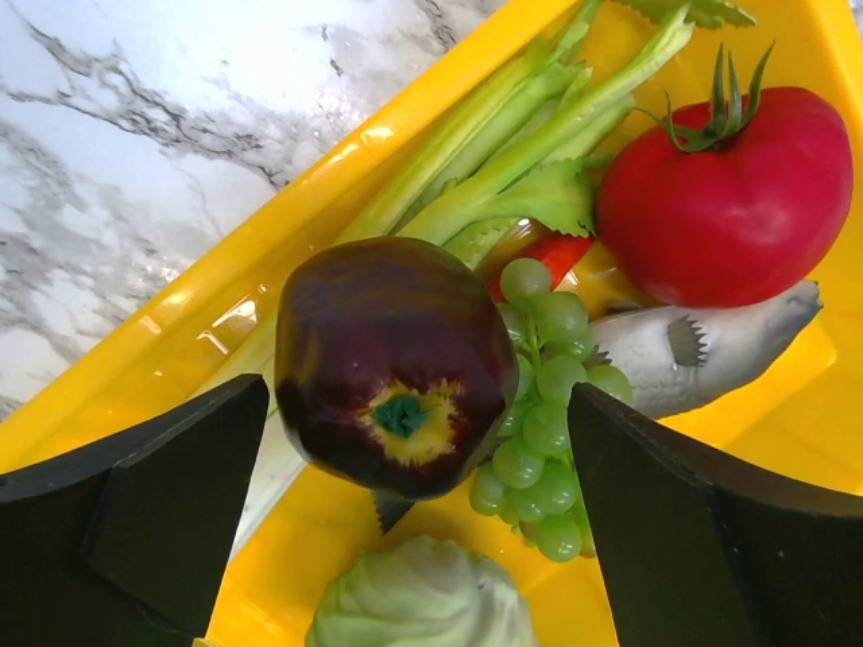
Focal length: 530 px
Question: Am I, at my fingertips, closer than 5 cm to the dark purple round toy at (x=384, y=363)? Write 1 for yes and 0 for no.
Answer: 1

